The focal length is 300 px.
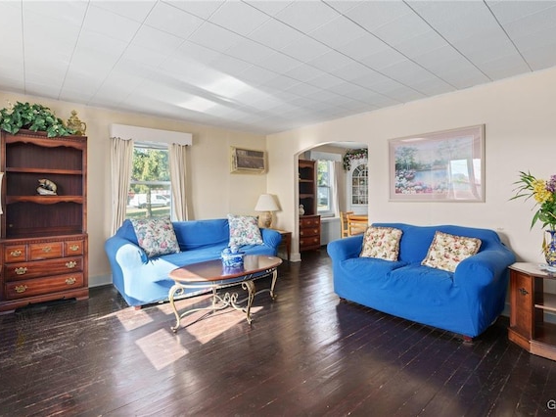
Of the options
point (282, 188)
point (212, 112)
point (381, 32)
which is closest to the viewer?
point (381, 32)

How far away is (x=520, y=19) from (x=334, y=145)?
5.13m

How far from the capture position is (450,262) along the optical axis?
3057 millimetres

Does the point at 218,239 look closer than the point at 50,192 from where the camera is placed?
No

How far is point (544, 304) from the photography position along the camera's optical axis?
8.05 feet

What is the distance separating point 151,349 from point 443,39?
3.45 m

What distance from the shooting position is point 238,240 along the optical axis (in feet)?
15.2

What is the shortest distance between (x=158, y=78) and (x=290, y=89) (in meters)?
1.46

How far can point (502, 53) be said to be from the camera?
266 cm

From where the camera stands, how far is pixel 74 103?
3.93 metres

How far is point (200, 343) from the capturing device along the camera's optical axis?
255 centimetres

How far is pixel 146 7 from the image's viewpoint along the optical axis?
192cm

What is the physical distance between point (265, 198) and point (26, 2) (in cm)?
419

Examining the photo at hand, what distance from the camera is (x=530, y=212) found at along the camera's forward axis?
10.2 ft

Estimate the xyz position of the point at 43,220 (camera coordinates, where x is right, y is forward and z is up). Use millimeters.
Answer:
(-3051, 3780, -159)

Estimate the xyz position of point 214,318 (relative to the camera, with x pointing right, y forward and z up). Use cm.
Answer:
(-66, 307, -114)

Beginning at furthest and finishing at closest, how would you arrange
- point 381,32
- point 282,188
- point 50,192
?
point 282,188, point 50,192, point 381,32

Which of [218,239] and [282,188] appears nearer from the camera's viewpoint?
[218,239]

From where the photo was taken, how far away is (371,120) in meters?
4.39

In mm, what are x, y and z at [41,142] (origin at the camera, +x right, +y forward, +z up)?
(-2794, 3432, 780)

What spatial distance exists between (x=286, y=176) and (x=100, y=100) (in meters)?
3.25

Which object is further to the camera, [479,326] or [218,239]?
[218,239]

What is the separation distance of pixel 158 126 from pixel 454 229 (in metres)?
4.37
